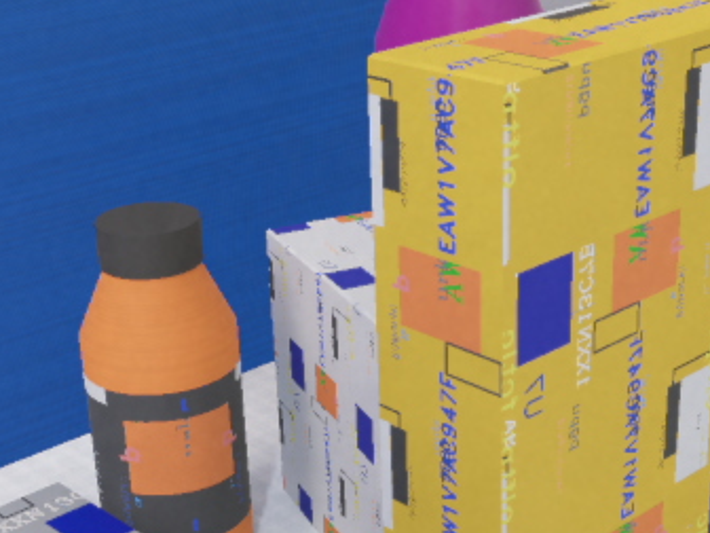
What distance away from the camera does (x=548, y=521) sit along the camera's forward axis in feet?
0.996

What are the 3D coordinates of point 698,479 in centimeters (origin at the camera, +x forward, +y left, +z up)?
(34.3, -8.5, -5.2)

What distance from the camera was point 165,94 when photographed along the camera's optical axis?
0.825 metres

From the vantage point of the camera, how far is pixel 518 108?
0.263 meters

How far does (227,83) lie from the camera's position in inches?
33.57

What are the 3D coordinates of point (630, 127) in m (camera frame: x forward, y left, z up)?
(0.288, -0.056, 0.028)

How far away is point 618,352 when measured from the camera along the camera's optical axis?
0.306 m

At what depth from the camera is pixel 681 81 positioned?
29.7 centimetres

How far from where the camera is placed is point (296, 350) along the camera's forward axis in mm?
431

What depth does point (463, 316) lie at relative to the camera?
0.284 meters

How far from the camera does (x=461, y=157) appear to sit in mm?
272
